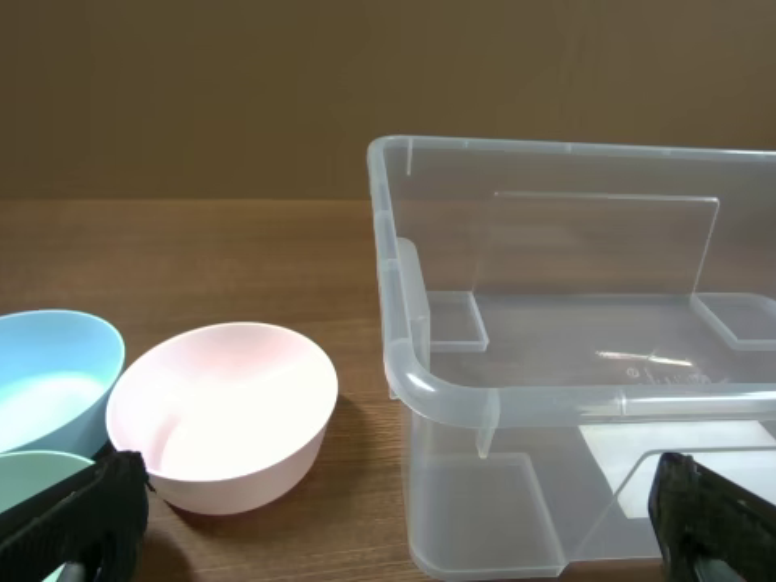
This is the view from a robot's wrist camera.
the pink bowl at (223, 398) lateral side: left
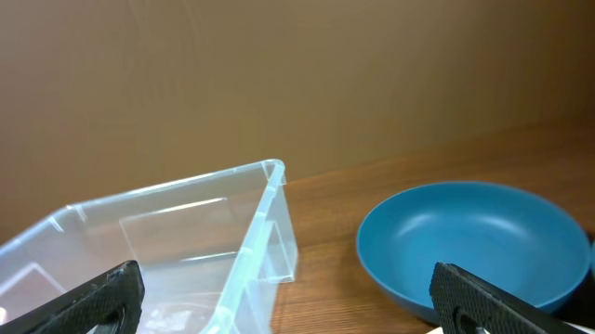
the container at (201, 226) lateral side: left
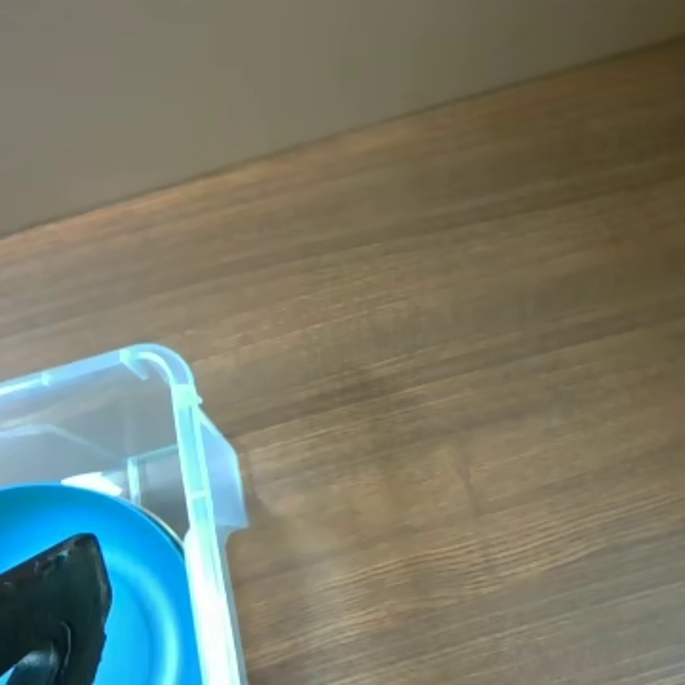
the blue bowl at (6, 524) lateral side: left
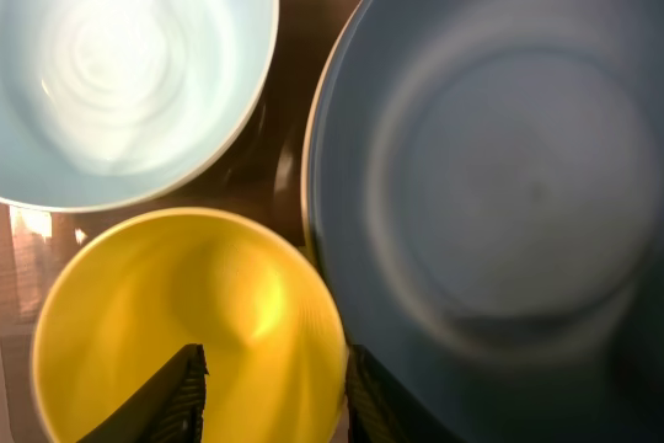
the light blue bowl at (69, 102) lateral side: left
